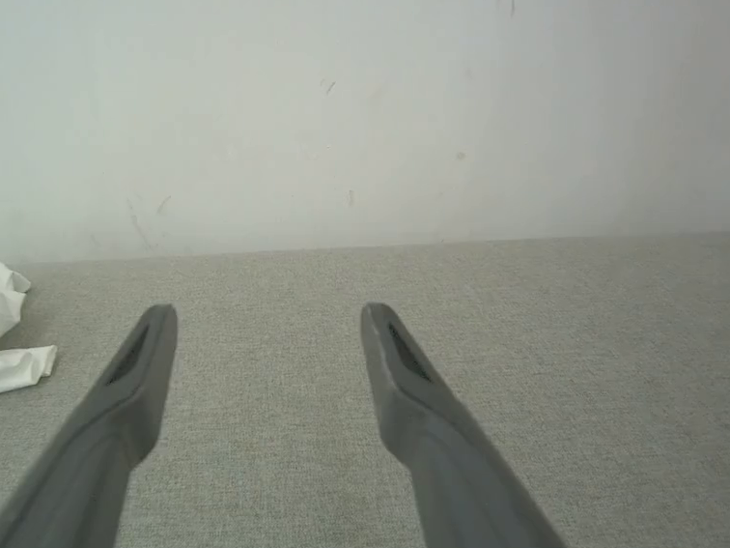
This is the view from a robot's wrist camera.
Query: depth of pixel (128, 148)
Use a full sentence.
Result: In camera coordinates, pixel (128, 148) has a depth of 19.3 in.
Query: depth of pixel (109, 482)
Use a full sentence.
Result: In camera coordinates, pixel (109, 482) has a depth of 2.6 in.
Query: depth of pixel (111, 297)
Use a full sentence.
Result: In camera coordinates, pixel (111, 297) has a depth of 14.1 in.
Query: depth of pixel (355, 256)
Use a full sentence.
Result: In camera coordinates, pixel (355, 256) has a depth of 17.4 in.
